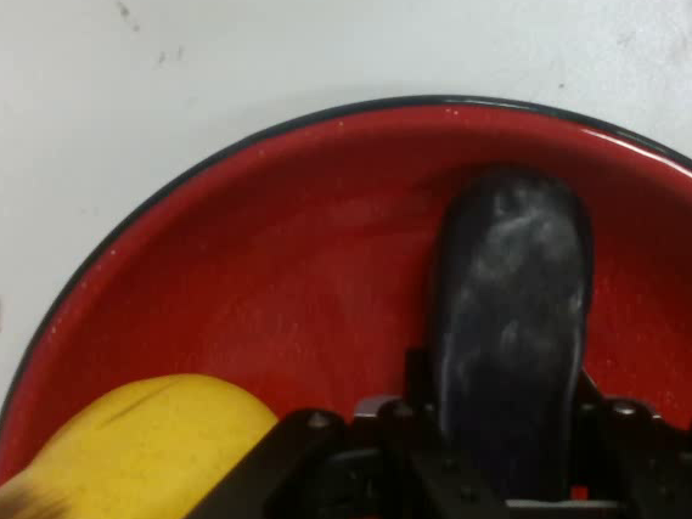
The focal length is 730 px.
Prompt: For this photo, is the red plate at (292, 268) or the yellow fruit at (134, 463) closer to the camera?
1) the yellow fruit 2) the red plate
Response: 1) the yellow fruit

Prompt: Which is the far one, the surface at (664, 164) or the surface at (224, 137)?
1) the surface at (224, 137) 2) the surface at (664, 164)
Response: 1) the surface at (224, 137)

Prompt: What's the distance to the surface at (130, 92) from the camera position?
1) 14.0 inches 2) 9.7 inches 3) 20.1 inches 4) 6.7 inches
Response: 2) 9.7 inches

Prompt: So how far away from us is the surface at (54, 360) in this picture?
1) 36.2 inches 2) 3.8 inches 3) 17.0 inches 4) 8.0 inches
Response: 4) 8.0 inches

